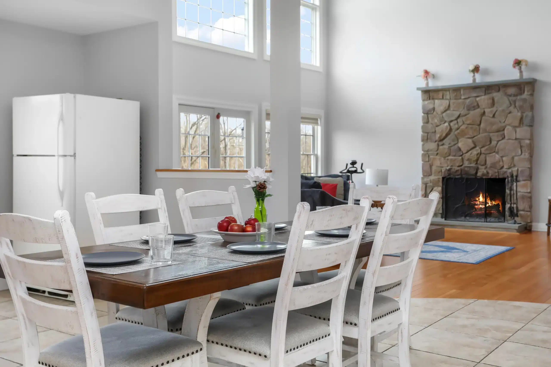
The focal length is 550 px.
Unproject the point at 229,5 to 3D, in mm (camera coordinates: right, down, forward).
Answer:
(-677, -2646, 8086)

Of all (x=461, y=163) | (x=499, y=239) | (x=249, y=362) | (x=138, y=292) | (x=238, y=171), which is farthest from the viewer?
(x=461, y=163)

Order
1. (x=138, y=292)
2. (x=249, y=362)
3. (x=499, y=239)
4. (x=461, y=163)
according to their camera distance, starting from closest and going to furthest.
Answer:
(x=138, y=292) → (x=249, y=362) → (x=499, y=239) → (x=461, y=163)

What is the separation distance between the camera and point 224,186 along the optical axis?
4.79m

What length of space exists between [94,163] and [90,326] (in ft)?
10.5

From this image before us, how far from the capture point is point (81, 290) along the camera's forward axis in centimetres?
148

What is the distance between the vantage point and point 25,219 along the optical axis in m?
1.51

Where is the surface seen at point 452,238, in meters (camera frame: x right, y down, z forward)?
(2.40, 0.75, 7.39)

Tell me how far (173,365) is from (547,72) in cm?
792

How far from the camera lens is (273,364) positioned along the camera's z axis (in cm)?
178

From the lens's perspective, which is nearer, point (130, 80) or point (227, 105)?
point (130, 80)

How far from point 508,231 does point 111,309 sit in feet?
23.1

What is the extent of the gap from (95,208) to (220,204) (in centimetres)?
82

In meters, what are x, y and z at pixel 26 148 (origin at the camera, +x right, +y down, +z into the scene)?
(-2.04, -0.29, 4.46)

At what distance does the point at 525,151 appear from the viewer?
8.06m

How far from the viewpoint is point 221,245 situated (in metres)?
2.21

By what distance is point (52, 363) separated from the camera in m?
1.67

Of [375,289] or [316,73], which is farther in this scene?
[316,73]

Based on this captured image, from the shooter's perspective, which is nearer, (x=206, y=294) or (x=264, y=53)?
(x=206, y=294)

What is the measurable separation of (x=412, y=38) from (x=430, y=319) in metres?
6.64

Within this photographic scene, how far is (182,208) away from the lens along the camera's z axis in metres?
2.79

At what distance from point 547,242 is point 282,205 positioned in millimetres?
4183

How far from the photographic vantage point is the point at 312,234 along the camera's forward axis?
2533 mm
